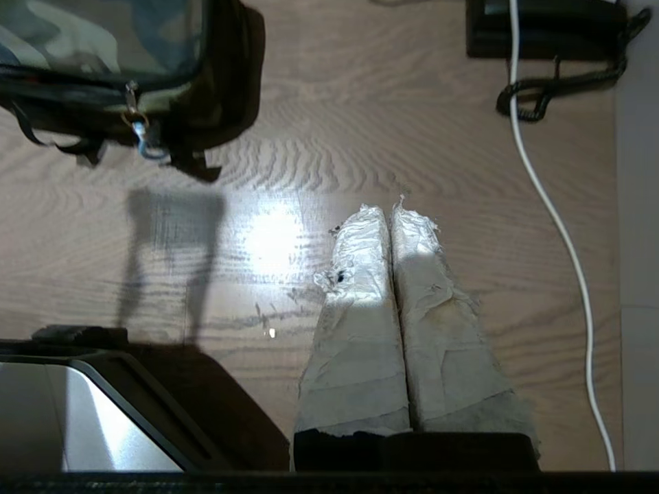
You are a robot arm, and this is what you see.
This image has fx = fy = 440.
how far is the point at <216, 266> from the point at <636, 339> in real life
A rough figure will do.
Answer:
approx. 0.58 m
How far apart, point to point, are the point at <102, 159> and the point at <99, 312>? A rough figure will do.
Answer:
approx. 0.22 m
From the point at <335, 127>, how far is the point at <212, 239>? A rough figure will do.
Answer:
approx. 0.24 m
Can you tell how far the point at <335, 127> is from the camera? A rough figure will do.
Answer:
approx. 0.64 m
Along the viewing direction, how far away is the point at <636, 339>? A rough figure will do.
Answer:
approx. 0.57 m
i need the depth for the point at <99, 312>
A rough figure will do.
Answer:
approx. 0.62 m
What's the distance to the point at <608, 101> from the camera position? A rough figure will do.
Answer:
approx. 0.62 m
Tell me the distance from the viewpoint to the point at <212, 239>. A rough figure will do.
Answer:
approx. 0.63 m
